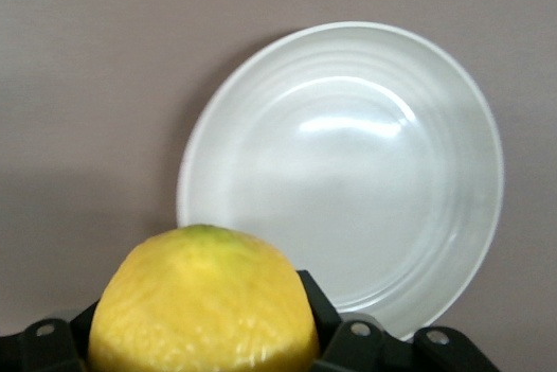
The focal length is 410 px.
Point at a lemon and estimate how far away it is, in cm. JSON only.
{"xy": [203, 308], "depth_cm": 9.9}
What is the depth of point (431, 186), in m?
0.259
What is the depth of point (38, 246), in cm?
22.4
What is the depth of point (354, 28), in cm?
21.9
